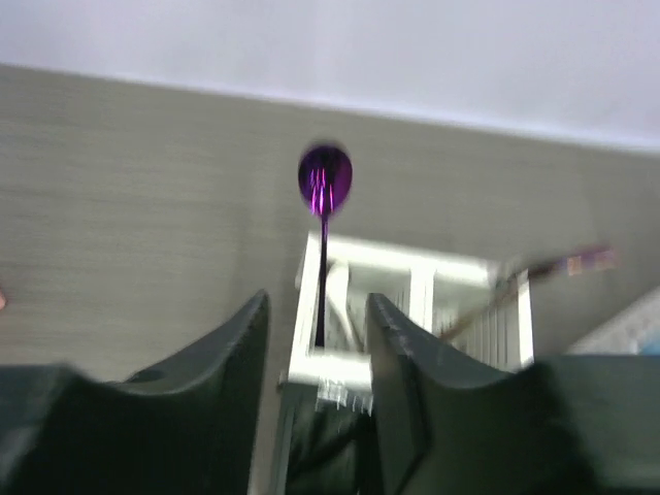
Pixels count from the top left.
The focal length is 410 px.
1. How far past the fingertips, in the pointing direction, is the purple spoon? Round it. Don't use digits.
fourteen centimetres
